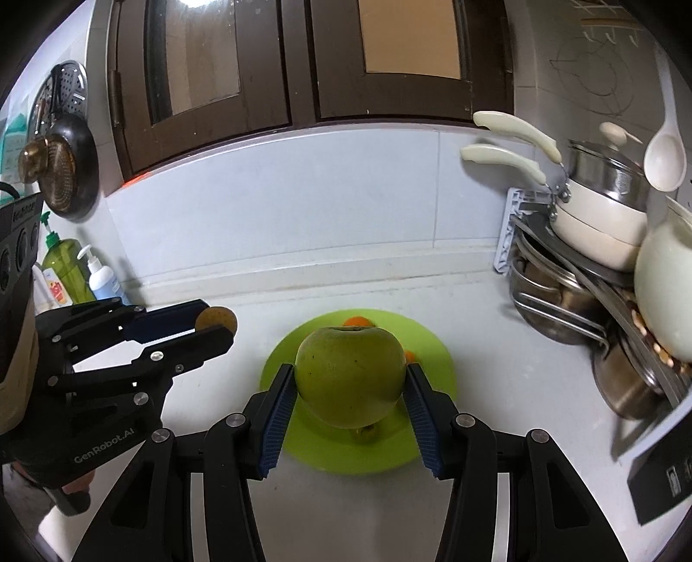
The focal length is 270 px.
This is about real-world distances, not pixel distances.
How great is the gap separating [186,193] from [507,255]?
0.551m

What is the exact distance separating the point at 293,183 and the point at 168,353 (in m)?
0.318

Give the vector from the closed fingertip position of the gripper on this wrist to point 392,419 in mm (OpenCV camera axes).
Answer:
(43, 90, 124)

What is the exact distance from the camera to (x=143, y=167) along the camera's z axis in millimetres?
353

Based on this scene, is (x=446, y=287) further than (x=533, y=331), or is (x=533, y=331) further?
(x=446, y=287)

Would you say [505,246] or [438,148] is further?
[505,246]

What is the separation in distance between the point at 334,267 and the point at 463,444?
0.384 m

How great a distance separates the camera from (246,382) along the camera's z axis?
1.010ft

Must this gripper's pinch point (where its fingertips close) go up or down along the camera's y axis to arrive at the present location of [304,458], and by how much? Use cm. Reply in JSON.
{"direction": "down", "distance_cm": 11.4}

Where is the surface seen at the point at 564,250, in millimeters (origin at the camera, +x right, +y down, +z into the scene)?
(276, -59, 259)

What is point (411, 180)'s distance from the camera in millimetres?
367

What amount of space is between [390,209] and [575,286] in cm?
29.2

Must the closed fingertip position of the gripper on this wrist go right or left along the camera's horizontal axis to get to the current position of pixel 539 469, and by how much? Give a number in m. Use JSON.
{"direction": "right", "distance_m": 0.052}

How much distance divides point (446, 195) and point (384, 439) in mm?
356

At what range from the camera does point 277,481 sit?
8.22 inches

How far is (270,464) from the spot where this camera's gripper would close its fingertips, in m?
0.066

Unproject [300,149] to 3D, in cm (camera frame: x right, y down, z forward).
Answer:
(-7.0, -20.6, 32.9)

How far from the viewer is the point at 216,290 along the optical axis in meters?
0.445

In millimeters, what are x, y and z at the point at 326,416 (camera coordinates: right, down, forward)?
(-10, 51, 105)

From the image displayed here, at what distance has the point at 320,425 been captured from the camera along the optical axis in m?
0.254

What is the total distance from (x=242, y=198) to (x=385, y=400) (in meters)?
0.370

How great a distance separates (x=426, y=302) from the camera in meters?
0.402

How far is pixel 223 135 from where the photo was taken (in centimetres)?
35.3

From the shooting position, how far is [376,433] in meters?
0.228

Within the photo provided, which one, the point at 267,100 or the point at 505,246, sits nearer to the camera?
the point at 267,100

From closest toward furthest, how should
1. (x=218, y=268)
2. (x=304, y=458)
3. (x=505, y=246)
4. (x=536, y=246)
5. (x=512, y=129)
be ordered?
1. (x=304, y=458)
2. (x=512, y=129)
3. (x=536, y=246)
4. (x=505, y=246)
5. (x=218, y=268)

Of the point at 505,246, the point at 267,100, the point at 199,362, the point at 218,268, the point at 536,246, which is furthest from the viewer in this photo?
the point at 218,268
